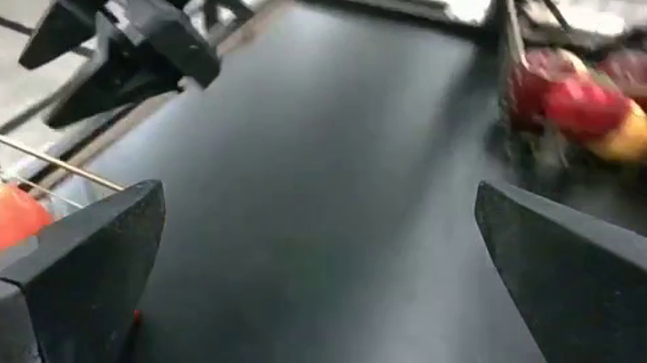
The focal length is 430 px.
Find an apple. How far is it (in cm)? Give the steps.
Location: (554, 64)
Edges: (508, 115), (566, 51)
Size in pixels = sqrt((566 - 508)^2 + (115 - 51)^2) = 86 px
Real size: about 9.2 cm
Distance = focal length * real size / size in pixels = 430 * 9.2 / 86 = 46.0 cm
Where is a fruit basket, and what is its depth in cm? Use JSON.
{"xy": [613, 119], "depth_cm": 39.4}
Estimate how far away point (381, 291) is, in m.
0.347
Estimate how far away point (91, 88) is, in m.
0.241
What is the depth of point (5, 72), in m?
2.159
